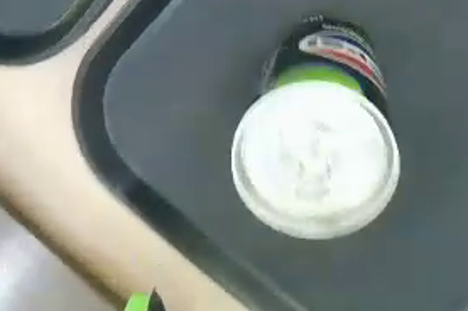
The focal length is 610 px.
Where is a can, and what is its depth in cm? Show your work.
Position in the image: (315, 152)
Endpoints: (255, 100), (400, 165)
Span in the image = √((400 − 255)² + (165 − 100)²) = 159 px
Physical span ≈ 4.9 cm
Depth = focal length × physical span / span in the image = 610 × 4.9 / 159 = 18.8 cm
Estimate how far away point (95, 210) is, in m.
0.328
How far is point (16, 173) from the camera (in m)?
0.323
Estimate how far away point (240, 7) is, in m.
0.286
